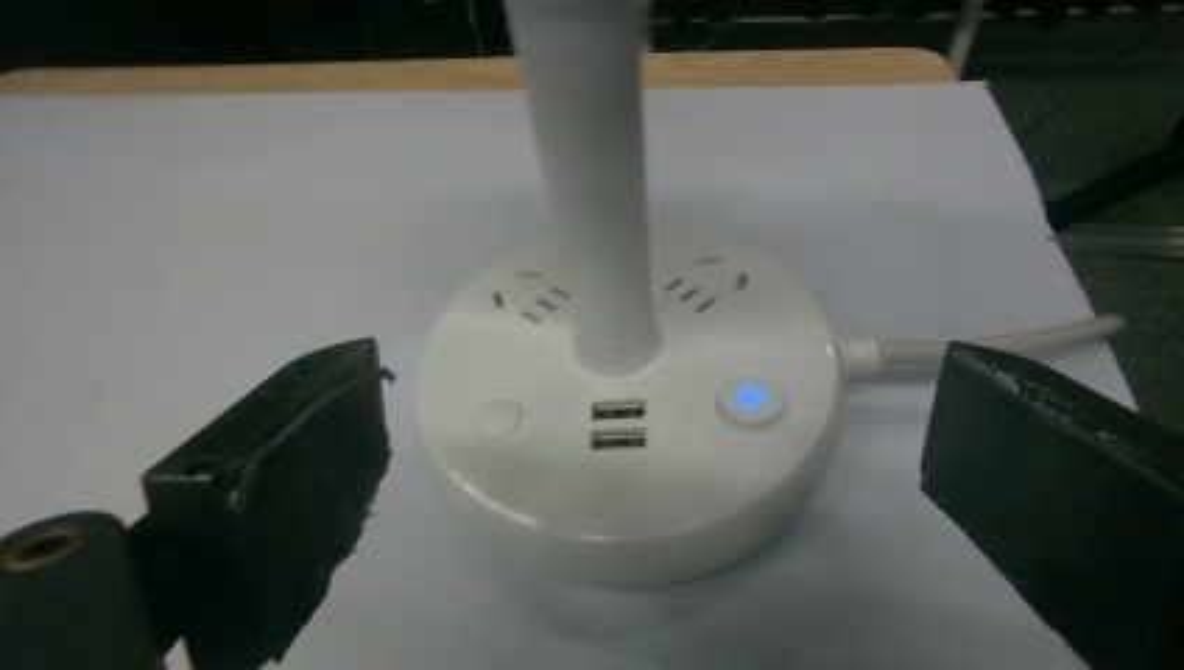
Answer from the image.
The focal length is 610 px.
### How wide do my fingers need to spread to hold the round button at pixel (749, 395) (cm)?
roughly 1.6 cm

